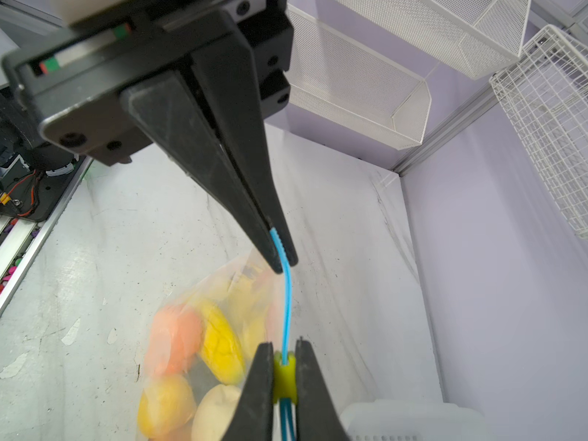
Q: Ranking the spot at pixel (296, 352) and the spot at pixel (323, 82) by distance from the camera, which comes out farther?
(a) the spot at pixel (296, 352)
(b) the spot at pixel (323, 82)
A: b
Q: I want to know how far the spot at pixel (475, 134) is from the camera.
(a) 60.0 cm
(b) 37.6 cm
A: a
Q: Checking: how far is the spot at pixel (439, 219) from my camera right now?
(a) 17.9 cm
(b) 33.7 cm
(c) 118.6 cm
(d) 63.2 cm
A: d
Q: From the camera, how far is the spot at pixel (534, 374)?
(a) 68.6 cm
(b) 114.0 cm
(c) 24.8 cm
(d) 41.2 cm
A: d
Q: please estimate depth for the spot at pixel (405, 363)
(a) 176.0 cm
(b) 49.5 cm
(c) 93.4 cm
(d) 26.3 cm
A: b
